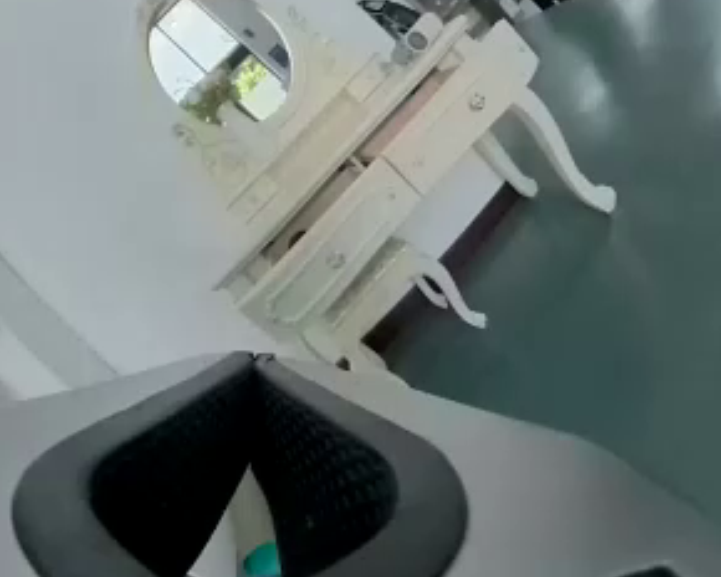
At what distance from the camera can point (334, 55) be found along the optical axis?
1.107 meters

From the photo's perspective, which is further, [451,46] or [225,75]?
[225,75]

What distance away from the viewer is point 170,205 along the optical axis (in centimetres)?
114.5

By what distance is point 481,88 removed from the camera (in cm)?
65.2

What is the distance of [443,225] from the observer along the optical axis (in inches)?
57.30

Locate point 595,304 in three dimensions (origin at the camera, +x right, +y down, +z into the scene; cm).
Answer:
(62.6, 7.3, 101.1)

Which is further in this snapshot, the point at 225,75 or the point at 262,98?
the point at 262,98

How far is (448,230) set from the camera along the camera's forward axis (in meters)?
1.468

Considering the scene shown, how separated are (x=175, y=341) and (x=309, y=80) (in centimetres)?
107.5

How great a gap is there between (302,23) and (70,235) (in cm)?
114.3

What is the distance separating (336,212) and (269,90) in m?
0.737

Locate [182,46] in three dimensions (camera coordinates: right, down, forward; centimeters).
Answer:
(-58.2, -80.1, 97.9)

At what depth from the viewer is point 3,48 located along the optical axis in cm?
74.9

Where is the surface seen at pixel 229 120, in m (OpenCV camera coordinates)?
(-0.392, -0.505, 1.020)

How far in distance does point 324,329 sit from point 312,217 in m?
0.352

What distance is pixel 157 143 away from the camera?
3.455 feet

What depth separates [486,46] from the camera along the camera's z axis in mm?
649

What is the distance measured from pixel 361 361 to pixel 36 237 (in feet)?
4.028

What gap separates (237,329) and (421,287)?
2.226 feet

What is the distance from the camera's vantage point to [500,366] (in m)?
1.123
